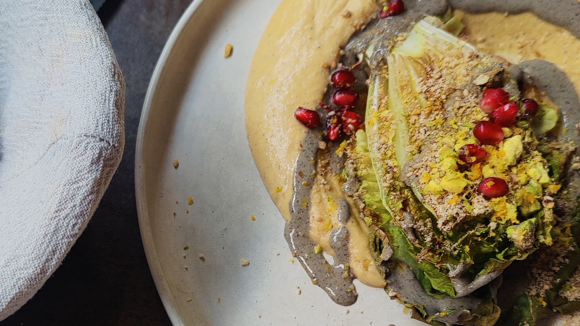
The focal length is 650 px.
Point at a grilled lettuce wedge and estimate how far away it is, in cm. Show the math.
Position in the image: (449, 204)
Edge pixels: (381, 37), (542, 318)
Span in pixels = √((542 - 381)² + (318 - 37)²) = 324 px
True span ≈ 14.5 cm
Distance from the camera = focal length · true span / span in pixels = 650 · 14.5 / 324 = 29.1 cm
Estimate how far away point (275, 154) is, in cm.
31.7
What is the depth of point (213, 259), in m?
0.31
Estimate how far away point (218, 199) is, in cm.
31.8
